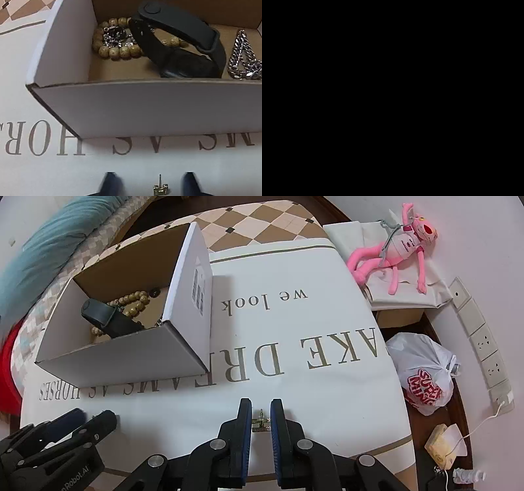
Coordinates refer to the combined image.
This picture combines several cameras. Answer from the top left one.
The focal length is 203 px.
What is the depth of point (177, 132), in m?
0.132
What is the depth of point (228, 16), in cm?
16.7
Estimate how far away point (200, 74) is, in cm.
13.7
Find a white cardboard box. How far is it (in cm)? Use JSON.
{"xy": [181, 112], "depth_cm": 10.2}
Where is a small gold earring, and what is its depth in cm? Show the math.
Position in the image: (160, 189)
Edges: (159, 174), (162, 195)
Apparent size = sqrt((162 - 159)^2 + (195 - 174)^2) = 21 px
True size ≈ 1.4 cm
Distance = focal length * true size / apparent size = 203 * 1.4 / 21 = 13.5 cm
